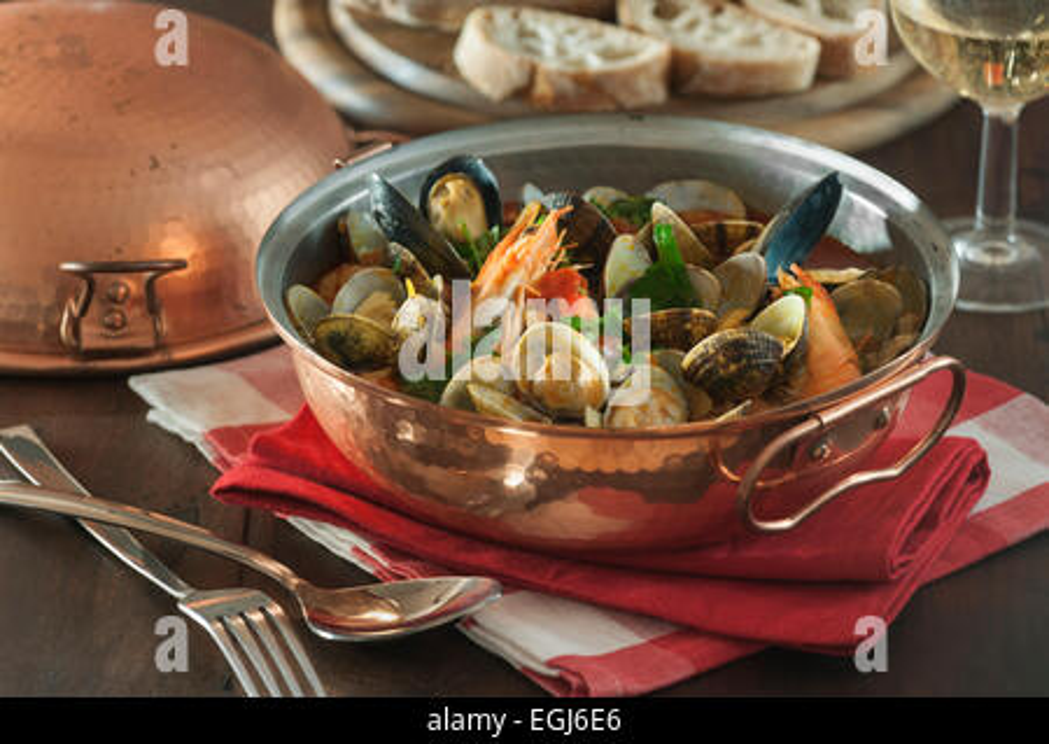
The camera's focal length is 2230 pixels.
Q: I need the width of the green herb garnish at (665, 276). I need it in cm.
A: 2.1 centimeters
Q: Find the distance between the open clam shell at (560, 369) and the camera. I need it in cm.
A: 77.7 centimeters
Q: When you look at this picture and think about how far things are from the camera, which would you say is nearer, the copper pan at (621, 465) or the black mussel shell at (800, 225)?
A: the copper pan
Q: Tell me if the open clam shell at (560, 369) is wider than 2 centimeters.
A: yep
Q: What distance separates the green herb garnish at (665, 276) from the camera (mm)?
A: 825 millimeters
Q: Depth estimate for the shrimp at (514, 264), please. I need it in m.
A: 0.836 meters
